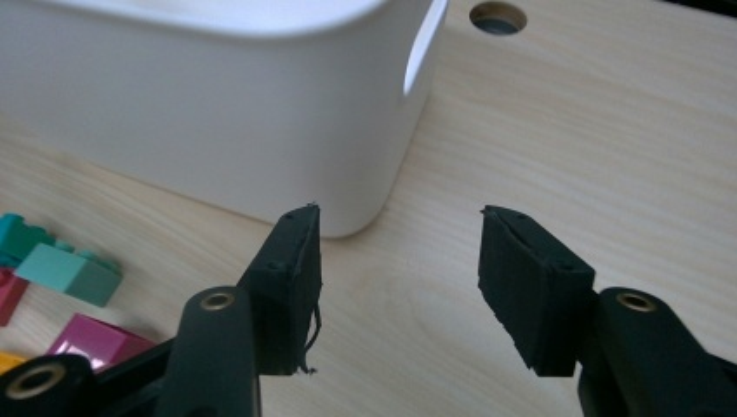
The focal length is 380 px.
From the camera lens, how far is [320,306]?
0.698 feet

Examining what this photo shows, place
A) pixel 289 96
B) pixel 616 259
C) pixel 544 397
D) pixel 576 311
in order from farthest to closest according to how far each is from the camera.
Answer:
pixel 616 259 > pixel 544 397 > pixel 289 96 > pixel 576 311

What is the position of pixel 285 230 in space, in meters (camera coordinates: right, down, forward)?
(-0.019, 0.005, 0.085)

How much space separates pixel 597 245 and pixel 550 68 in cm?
15.6

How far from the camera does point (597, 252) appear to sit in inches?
8.83

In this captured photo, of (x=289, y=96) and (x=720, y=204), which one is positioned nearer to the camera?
(x=289, y=96)

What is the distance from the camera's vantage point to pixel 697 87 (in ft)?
0.95

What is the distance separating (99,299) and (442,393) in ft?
0.64

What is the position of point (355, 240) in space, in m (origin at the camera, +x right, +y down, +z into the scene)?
(-0.008, 0.020, 0.232)

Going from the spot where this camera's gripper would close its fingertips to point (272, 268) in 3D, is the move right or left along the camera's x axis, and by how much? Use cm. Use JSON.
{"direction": "left", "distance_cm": 2.7}

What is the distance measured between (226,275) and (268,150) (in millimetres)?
101

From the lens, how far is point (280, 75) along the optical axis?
0.11 metres

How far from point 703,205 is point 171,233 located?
33.4 centimetres

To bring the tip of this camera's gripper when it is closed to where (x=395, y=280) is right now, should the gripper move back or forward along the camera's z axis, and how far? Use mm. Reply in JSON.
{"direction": "forward", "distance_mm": 107}

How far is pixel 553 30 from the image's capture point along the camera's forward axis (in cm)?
32.7

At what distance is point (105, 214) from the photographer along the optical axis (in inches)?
9.55

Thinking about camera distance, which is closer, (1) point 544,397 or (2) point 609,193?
(1) point 544,397

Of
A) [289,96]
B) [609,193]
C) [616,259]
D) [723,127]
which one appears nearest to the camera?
[289,96]

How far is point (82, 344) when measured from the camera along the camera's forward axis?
6.85 inches

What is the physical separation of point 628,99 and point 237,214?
0.30 metres

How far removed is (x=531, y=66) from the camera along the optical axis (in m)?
0.30

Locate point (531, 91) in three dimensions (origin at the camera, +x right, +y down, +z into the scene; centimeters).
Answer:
(12.6, -9.1, 29.2)

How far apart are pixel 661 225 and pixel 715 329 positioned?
0.06 m

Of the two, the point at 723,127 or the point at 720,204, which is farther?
the point at 723,127

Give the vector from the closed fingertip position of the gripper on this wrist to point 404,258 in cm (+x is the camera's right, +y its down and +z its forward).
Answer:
(1.3, 2.3, 11.4)

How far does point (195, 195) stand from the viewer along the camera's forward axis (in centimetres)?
22.5

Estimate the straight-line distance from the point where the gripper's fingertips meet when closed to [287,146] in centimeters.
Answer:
6.0
